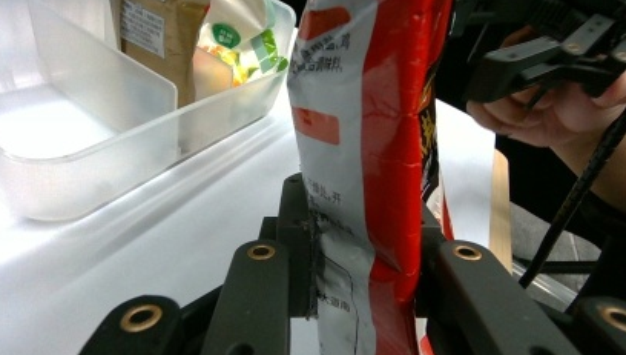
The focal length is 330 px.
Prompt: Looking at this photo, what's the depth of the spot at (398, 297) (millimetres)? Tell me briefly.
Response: 70 millimeters or so.

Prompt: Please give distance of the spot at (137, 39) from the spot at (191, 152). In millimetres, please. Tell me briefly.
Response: ~79 millimeters

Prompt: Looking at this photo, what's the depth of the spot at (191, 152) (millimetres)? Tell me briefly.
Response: 239 millimeters from the camera.

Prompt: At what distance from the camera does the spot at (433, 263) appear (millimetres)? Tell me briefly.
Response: The depth is 72 millimeters.

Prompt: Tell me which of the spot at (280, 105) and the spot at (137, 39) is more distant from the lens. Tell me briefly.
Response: Farther: the spot at (280, 105)

